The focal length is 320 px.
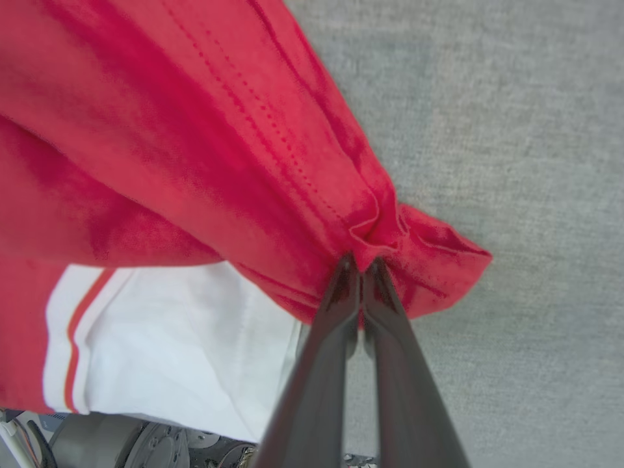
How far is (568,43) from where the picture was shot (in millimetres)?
70

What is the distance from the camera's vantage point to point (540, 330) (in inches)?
4.15

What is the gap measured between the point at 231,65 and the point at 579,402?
17.5 centimetres

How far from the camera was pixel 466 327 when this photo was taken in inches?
4.34

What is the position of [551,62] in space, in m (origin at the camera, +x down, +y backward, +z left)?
(-0.043, -0.073, -0.060)

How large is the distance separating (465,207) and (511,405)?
0.093 metres

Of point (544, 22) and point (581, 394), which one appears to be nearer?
point (544, 22)

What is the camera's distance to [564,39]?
2.77 inches

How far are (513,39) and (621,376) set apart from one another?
5.10 inches

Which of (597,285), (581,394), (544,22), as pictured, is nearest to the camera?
(544,22)

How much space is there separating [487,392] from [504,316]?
0.039 meters

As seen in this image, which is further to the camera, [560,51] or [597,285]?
[597,285]

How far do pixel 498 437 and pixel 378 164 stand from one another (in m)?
0.134

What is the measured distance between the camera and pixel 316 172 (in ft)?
0.295

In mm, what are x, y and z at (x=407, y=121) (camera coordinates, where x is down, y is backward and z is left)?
(-30, -83, -26)

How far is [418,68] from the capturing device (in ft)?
0.257

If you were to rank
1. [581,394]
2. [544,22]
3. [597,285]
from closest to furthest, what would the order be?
[544,22]
[597,285]
[581,394]

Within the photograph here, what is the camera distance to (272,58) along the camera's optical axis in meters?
0.083

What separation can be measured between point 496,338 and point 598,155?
6.9 cm

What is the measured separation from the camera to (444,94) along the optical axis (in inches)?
3.14

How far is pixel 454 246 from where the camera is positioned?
9.3 cm

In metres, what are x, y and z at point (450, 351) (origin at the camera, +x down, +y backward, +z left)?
(0.045, -0.116, -0.052)
